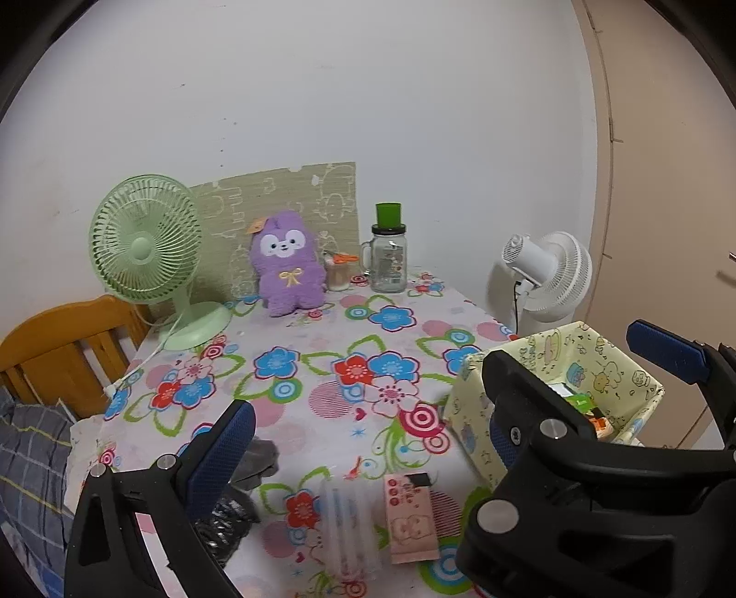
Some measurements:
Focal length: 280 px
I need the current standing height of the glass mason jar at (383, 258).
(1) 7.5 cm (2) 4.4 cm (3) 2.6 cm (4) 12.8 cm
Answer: (4) 12.8 cm
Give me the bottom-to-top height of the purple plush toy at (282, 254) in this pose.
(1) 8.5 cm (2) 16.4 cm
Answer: (2) 16.4 cm
